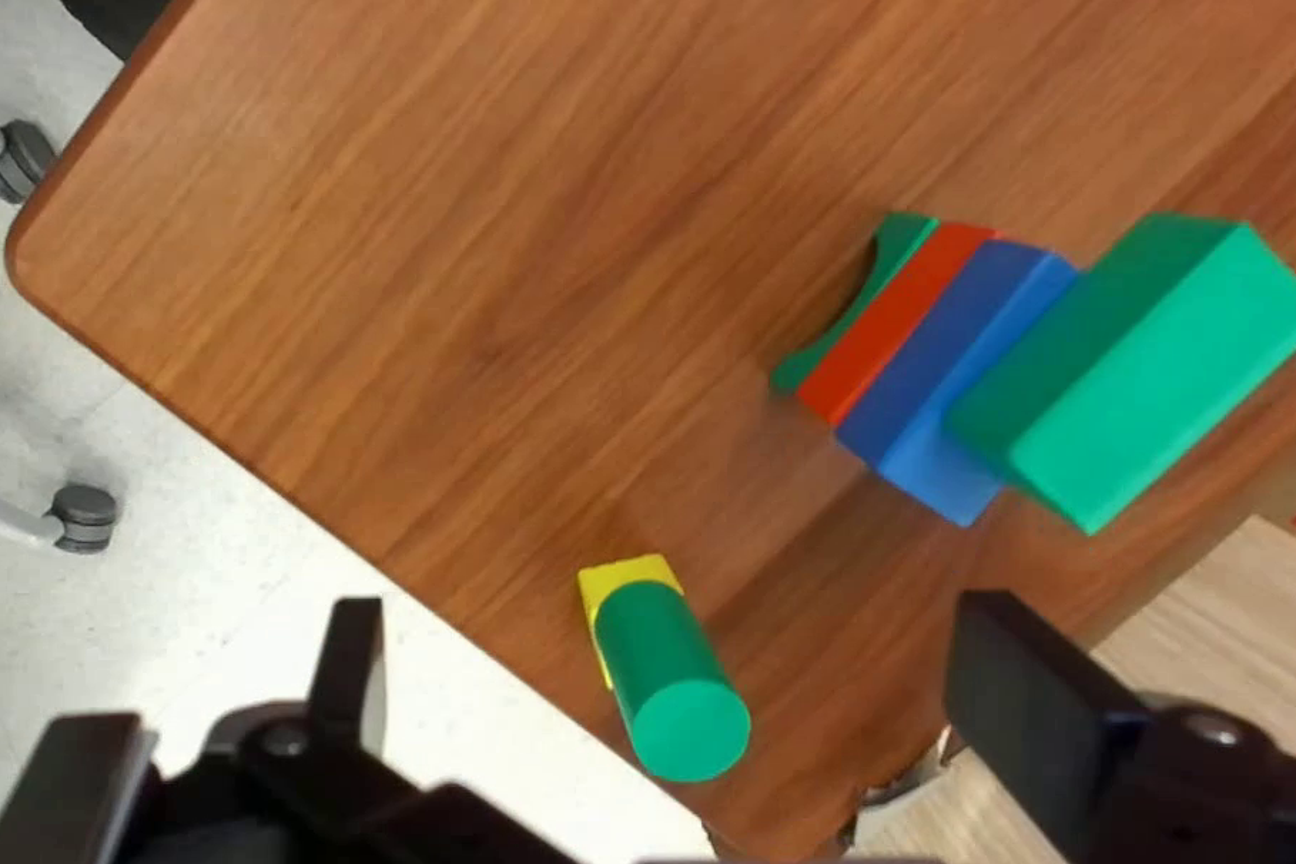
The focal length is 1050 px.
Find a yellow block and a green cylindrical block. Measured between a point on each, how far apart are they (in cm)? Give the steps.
Yellow block: at (622, 575), depth ≈ 32.5 cm
Green cylindrical block: at (673, 685), depth ≈ 24.9 cm
Difference across the image ≈ 2.2 cm
Depth difference = 32.5 − 24.9 = 7.6 cm
Distance = √(difference across the image² + depth difference²) = √(2.2² + 7.6²) = 7.9 cm
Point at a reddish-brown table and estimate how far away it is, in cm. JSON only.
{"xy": [439, 284], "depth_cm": 30.3}
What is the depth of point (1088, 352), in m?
0.204
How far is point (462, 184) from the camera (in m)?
0.294
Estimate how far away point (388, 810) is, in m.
0.095
